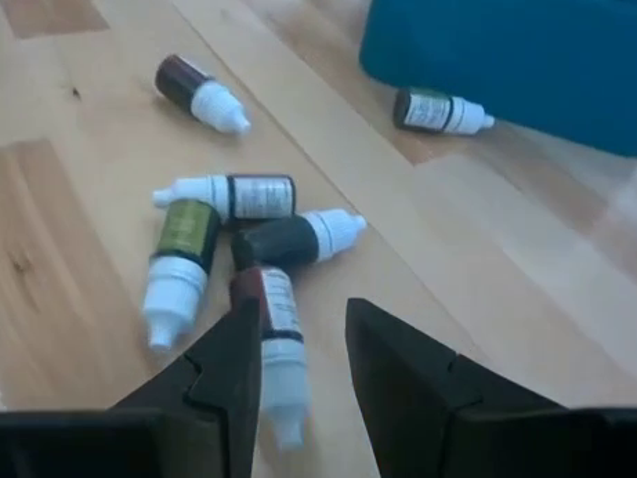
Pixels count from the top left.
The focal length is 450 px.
Sliding the white cap at (337, 227) over to the bottle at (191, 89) would move it in the image in this vertical direction: up.
In the frame, the white cap at (337, 227) relative to the bottle is on the right.
